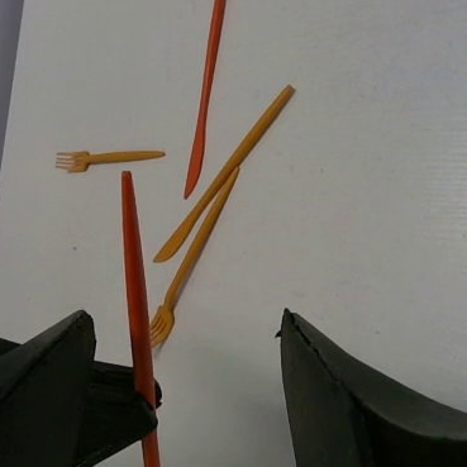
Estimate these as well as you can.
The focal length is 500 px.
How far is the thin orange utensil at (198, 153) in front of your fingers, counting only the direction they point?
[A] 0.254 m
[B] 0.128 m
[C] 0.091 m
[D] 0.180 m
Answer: [A] 0.254 m
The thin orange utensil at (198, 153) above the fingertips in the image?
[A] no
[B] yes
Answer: [B] yes
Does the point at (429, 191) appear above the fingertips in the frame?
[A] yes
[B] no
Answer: [A] yes
